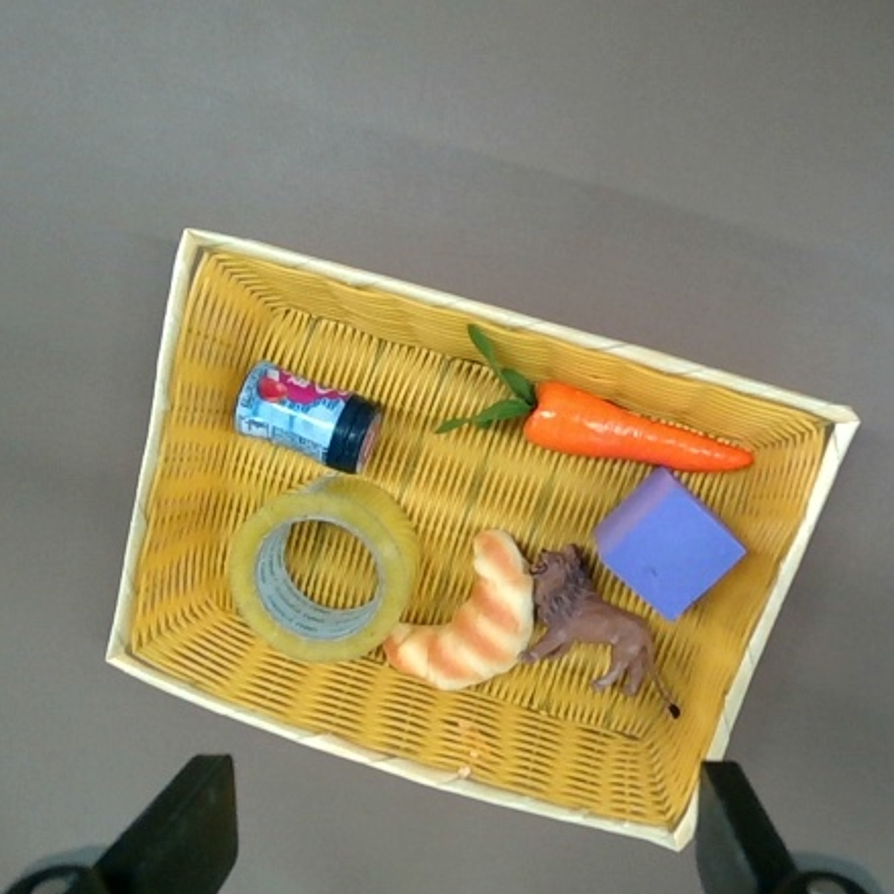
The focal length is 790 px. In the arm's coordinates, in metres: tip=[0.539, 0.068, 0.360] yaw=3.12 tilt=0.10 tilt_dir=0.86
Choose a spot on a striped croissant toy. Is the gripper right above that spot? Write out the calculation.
Striped croissant toy: pixel (461, 652)
Where the gripper would land: (538, 479)
Offset right in the image ≈ -0.049 m
Offset up in the image ≈ -0.107 m
Image right, in the arm's axes = (cos(yaw), sin(yaw)) = (cos(3.12), sin(3.12)) = (-1.000, 0.022)
Image up, in the arm's axes = (-sin(yaw), cos(yaw)) = (-0.022, -1.000)
Move = offset right × image right + offset up × image up = -0.049 × (-1.000, 0.022) + (-0.107) × (-0.022, -1.000) = (0.051, 0.106) m
Target = tip + move = (0.539, 0.068) + (0.051, 0.106) = (0.590, 0.174) m
Length of the move = √(0.051² + 0.106²) = 0.118 m
Lined up (within 0.02 m)? 0.118 ≥ 0.02, so no
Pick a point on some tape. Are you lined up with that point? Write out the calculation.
Tape: pixel (302, 630)
Where the gripper would land: (538, 479)
Offset right in the image ≈ -0.149 m
Offset up in the image ≈ -0.090 m
Image right, in the arm's axes = (cos(yaw), sin(yaw)) = (cos(3.12), sin(3.12)) = (-1.000, 0.022)
Image up, in the arm's axes = (-sin(yaw), cos(yaw)) = (-0.022, -1.000)
Move = offset right × image right + offset up × image up = -0.149 × (-1.000, 0.022) + (-0.090) × (-0.022, -1.000) = (0.151, 0.087) m
Target = tip + move = (0.539, 0.068) + (0.151, 0.087) = (0.690, 0.155) m
Length of the move = √(0.151² + 0.087²) = 0.174 m
Lined up (within 0.02 m)? 0.174 ≥ 0.02, so no
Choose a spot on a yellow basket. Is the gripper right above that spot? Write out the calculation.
Yellow basket: pixel (532, 742)
Where the gripper would land: (538, 479)
Offset right in the image ≈ -0.004 m
Offset up in the image ≈ -0.175 m
Image right, in the arm's axes = (cos(yaw), sin(yaw)) = (cos(3.12), sin(3.12)) = (-1.000, 0.022)
Image up, in the arm's axes = (-sin(yaw), cos(yaw)) = (-0.022, -1.000)
Move = offset right × image right + offset up × image up = -0.004 × (-1.000, 0.022) + (-0.175) × (-0.022, -1.000) = (0.008, 0.175) m
Target = tip + move = (0.539, 0.068) + (0.008, 0.175) = (0.547, 0.243) m
Length of the move = √(0.008² + 0.175²) = 0.175 m
Lined up (within 0.02 m)? 0.175 ≥ 0.02, so no
